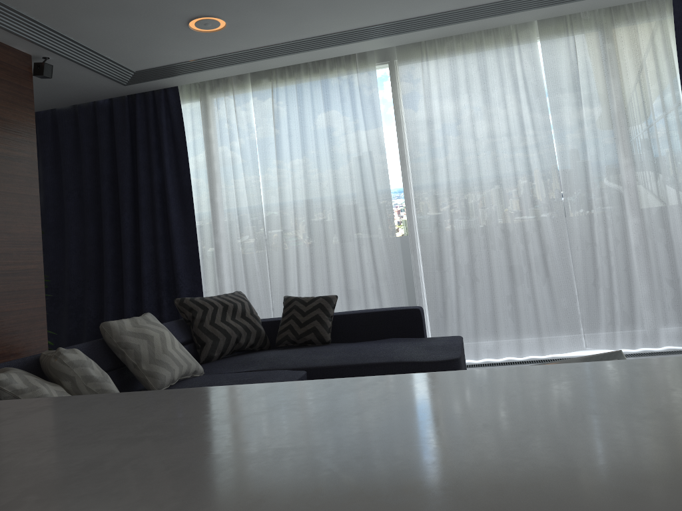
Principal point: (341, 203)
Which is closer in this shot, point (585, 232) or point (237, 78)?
point (585, 232)

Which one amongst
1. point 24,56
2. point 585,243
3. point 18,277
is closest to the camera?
point 18,277

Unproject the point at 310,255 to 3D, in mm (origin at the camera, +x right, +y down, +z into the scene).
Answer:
(-256, 432, 4872)

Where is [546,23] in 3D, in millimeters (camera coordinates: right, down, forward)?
(1598, -1397, 4575)

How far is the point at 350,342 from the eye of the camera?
412cm

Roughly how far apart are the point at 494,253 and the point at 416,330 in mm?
979

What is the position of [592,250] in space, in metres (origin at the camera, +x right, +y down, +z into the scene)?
(1.85, 0.35, 4.34)

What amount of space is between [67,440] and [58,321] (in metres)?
5.48

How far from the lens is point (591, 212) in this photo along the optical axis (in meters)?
4.35

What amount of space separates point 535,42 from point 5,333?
424cm

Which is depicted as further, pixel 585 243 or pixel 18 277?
pixel 585 243

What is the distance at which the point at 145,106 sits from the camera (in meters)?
5.28

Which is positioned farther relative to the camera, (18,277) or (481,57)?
(481,57)

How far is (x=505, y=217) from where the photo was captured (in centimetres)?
450

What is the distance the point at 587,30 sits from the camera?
453 cm

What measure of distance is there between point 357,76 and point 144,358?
288cm

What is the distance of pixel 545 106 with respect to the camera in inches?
178

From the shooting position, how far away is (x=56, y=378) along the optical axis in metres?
2.33

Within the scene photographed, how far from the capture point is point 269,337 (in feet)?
13.9

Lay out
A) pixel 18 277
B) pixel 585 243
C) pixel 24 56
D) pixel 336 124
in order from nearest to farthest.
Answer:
pixel 18 277, pixel 24 56, pixel 585 243, pixel 336 124

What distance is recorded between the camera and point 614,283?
4338mm

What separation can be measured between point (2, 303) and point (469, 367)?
3.16m

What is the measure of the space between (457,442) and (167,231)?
510 centimetres
